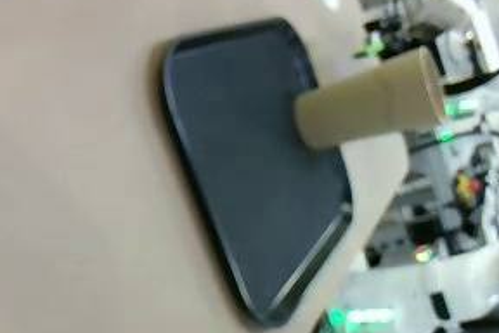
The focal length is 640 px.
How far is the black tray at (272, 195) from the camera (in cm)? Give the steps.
True size ≈ 26.3 cm
Opposite edges: (219, 31), (304, 291)
Size in pixels = √((304 − 219)² + (291 − 31)²) = 274 px
Depth = focal length × true size / size in pixels = 640 × 26.3 / 274 = 61.4 cm
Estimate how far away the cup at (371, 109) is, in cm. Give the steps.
True size ≈ 6.7 cm
Opposite edges: (358, 75), (381, 133)
Size in pixels = √((381 − 358)² + (133 − 75)²) = 62 px
Depth = focal length × true size / size in pixels = 640 × 6.7 / 62 = 69.2 cm
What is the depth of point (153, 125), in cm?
47.1
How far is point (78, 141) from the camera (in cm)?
39.5
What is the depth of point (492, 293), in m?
0.98
